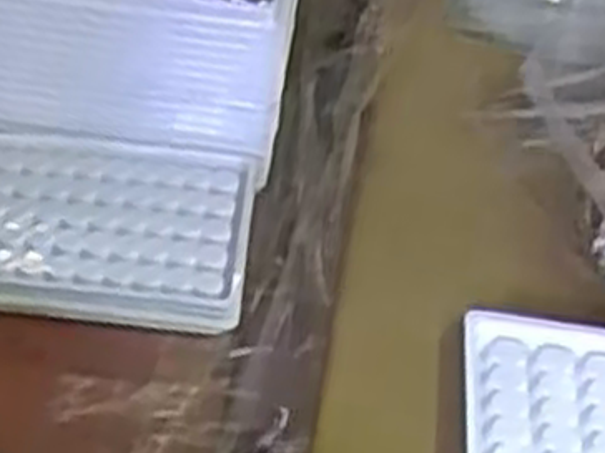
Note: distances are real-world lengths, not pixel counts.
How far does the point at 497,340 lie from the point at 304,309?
0.091 meters

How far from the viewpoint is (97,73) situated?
21.50 inches

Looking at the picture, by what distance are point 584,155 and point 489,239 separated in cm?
5.8

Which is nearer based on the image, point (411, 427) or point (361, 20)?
point (411, 427)

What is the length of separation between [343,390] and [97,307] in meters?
0.106

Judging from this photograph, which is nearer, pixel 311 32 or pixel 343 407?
pixel 343 407

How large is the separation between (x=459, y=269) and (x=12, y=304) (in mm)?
168

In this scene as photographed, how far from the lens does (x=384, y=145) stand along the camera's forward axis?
21.73 inches

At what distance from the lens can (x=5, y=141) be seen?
56.4 cm

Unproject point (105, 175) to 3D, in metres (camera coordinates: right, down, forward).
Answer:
(-0.082, -0.022, 0.551)

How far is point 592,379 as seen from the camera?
0.456m

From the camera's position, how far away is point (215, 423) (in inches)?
19.26

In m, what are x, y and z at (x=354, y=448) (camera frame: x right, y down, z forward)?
(0.017, 0.072, 0.436)

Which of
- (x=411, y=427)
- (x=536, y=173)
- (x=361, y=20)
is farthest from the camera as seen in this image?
(x=361, y=20)

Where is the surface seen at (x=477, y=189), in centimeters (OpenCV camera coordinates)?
(6.8, -1.4, 52.8)

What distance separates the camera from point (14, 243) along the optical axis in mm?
517

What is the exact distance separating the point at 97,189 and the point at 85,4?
0.249 feet

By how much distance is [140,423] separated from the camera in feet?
1.595

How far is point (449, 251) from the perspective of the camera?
50.4cm

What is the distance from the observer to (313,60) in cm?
64.3

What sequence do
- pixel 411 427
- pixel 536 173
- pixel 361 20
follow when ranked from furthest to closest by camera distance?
pixel 361 20 > pixel 536 173 > pixel 411 427

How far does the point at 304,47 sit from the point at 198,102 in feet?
0.370
